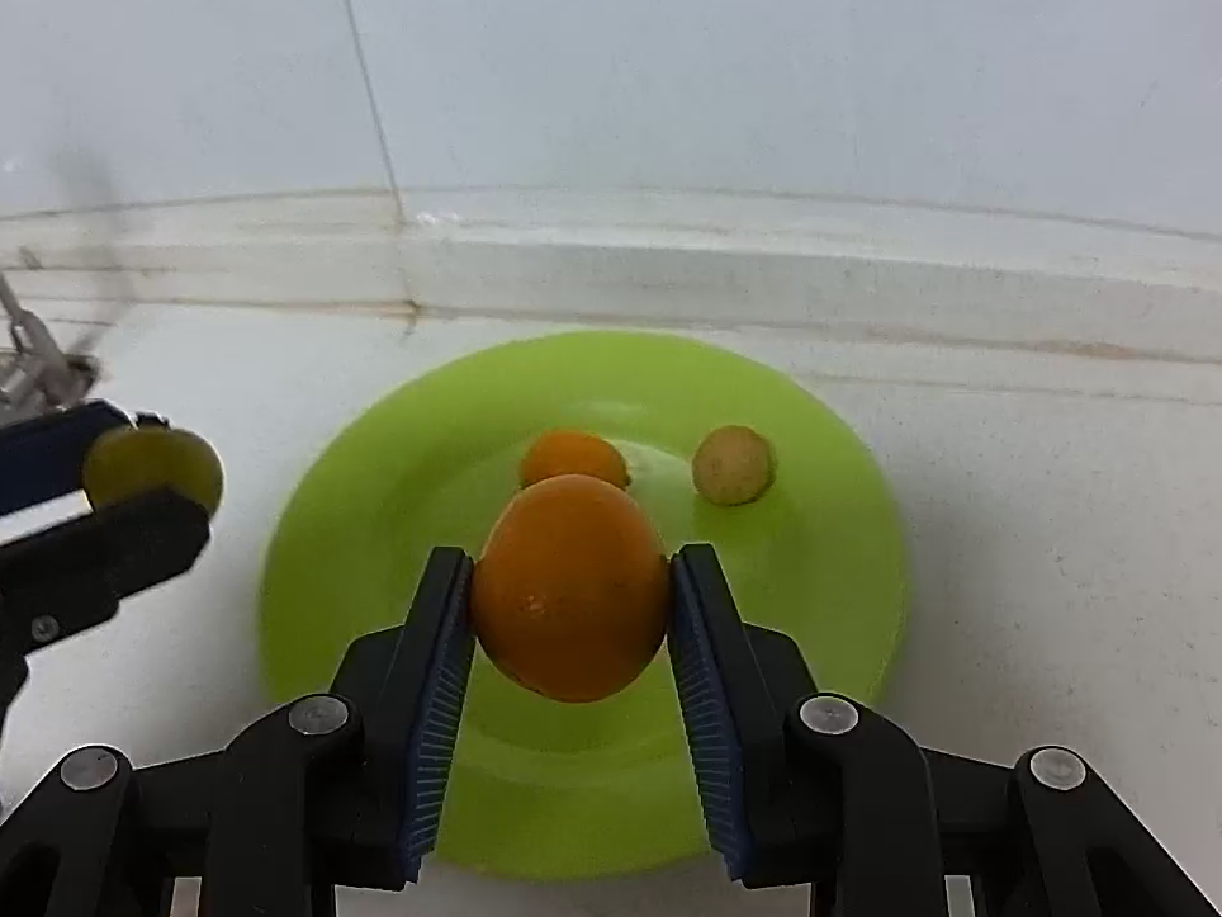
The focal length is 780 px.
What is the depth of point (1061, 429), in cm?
28.3
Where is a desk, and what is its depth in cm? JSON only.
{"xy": [1193, 625], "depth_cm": 20.4}
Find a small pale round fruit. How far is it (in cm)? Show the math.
Position in the image: (734, 462)
Edge pixels: (691, 466), (775, 466)
Size in the image = 775 − 691 = 84 px
Physical size ≈ 2.9 cm
Depth = focal length × physical size ÷ size in the image = 780 × 2.9 ÷ 84 = 26.9 cm
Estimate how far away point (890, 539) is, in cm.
23.6
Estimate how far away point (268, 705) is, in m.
0.23
